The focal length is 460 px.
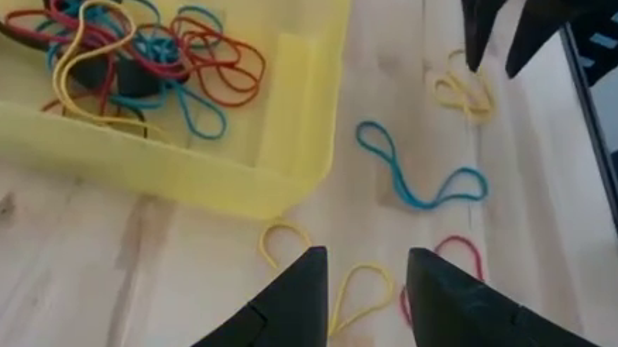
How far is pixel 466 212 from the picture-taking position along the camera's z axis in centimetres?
34.3

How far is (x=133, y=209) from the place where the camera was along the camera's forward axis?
0.877 feet

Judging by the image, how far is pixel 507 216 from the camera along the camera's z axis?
354 mm

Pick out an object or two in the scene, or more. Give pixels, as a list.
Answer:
- blue band [411,198]

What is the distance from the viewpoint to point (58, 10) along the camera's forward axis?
29.4 centimetres

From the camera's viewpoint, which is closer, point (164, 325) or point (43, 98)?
point (164, 325)

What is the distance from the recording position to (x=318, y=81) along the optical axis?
336mm

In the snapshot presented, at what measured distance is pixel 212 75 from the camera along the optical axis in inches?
13.10

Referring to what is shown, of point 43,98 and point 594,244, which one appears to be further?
point 594,244

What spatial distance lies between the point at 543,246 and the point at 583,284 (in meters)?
0.042

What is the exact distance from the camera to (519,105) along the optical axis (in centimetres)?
43.0

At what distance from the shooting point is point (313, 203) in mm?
307

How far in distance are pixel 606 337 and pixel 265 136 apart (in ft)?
0.955

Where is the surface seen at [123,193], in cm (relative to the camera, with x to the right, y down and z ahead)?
(-10.8, 1.2, 27.0)

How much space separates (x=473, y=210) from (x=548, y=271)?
7.3 cm

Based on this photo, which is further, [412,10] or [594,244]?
[412,10]

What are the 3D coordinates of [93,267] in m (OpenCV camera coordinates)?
(-0.114, 0.050, 0.245)

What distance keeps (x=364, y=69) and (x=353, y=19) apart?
6.0 cm
